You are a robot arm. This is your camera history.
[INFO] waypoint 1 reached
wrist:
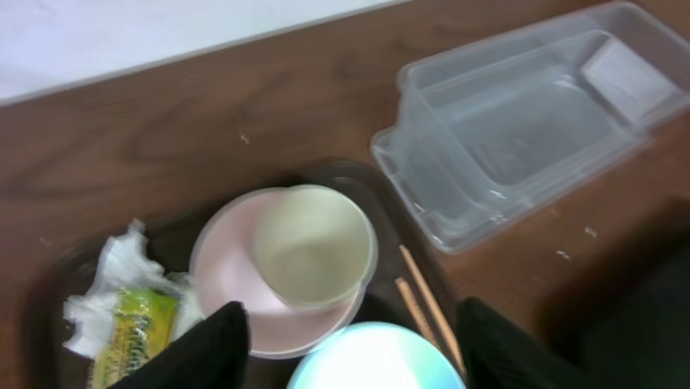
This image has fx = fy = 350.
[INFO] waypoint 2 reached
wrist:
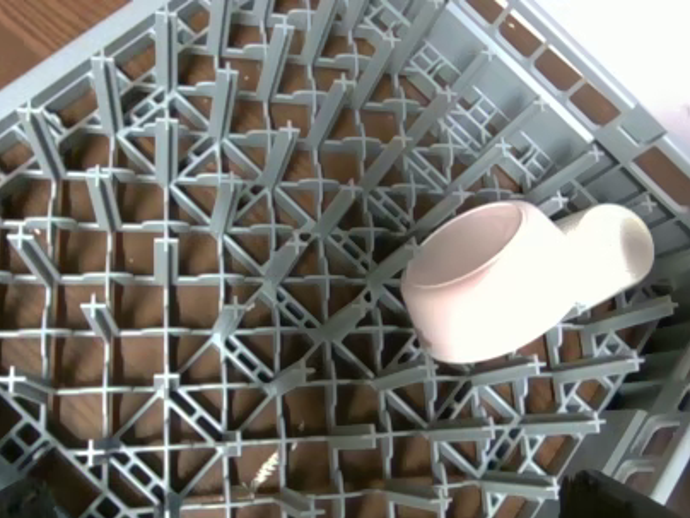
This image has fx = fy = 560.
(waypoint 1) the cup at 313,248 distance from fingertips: 14 centimeters
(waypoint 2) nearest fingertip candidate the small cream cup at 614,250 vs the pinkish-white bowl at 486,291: the pinkish-white bowl
